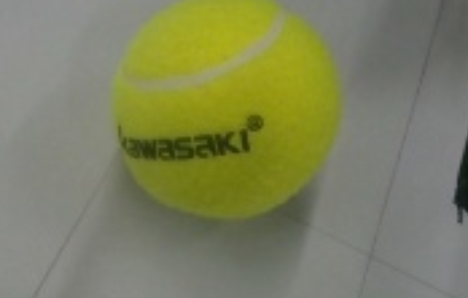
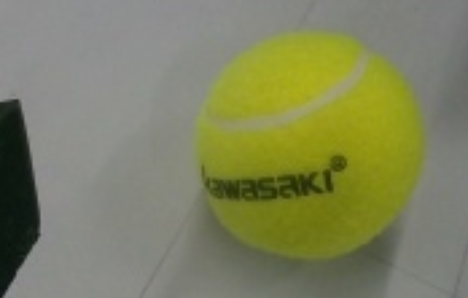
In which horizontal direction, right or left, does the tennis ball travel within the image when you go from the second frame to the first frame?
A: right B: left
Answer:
B: left
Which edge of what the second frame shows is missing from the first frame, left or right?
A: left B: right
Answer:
A: left
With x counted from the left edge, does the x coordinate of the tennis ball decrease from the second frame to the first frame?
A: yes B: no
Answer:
A: yes
